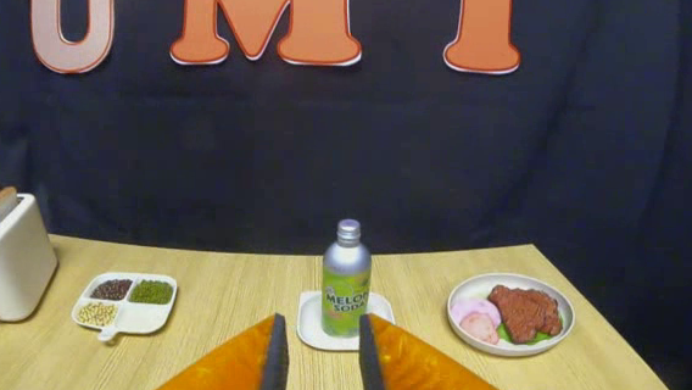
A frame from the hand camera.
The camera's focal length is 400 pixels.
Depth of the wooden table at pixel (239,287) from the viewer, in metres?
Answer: About 0.636 m.
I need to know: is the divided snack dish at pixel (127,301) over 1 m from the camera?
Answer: no
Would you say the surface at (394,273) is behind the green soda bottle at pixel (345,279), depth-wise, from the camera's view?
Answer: yes
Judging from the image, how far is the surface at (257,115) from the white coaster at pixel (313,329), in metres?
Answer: Roughly 0.449 m.
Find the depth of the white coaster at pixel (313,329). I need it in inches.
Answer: 21.2 in from the camera.
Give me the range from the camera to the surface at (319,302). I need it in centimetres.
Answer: Somewhere near 59.5 cm.
